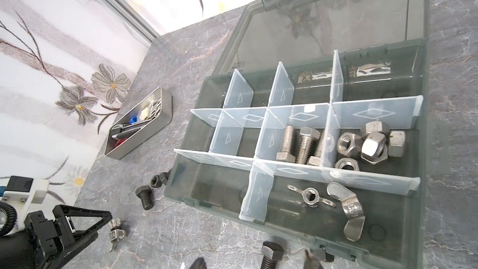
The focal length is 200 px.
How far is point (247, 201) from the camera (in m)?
0.22
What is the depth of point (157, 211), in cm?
36.8
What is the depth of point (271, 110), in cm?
24.4
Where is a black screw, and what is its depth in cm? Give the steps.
Position in the image: (143, 192)
Endpoints: (140, 186), (151, 208)
Size in the image = √((151 − 140)² + (208 − 186)²) = 25 px
True size ≈ 4.4 cm
Distance from the camera = focal length × true size ÷ size in the image = 200 × 4.4 ÷ 25 = 35.2 cm
